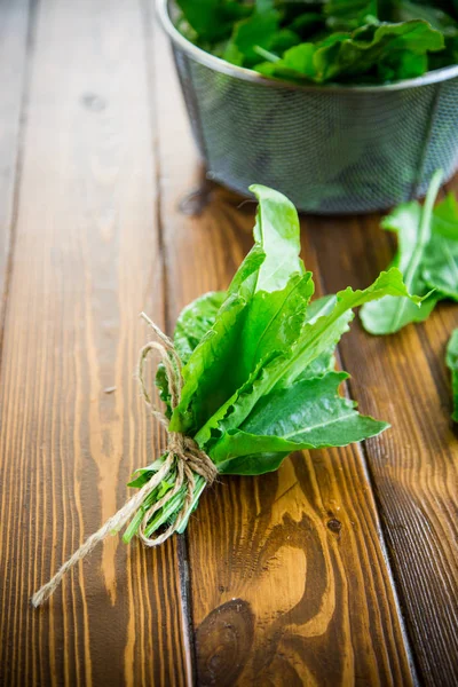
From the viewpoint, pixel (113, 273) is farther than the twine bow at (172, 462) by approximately 0.13 meters.
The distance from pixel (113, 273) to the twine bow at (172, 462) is 0.17 meters.
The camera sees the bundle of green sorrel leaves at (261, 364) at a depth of 0.51 meters.
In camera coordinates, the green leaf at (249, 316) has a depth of 0.52 meters.
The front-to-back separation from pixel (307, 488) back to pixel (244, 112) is 0.08 meters.
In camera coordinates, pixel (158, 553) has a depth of 0.52 meters.
